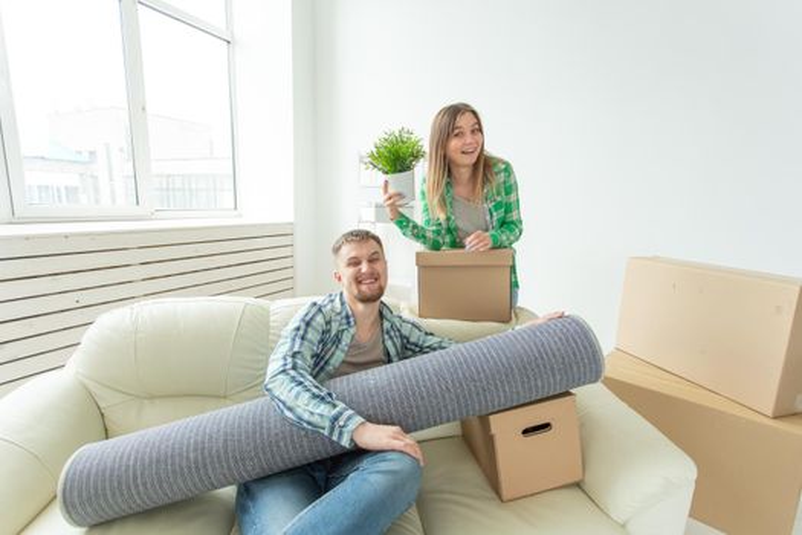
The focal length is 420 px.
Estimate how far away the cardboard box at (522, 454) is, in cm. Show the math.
Endpoints: (467, 446), (578, 417)
Actual span ≈ 27.9 cm
Span in pixels = sqrt((578 - 467)^2 + (446 - 417)^2) = 115 px
Distance = focal length * actual span / span in pixels = 420 * 27.9 / 115 = 101.9 cm
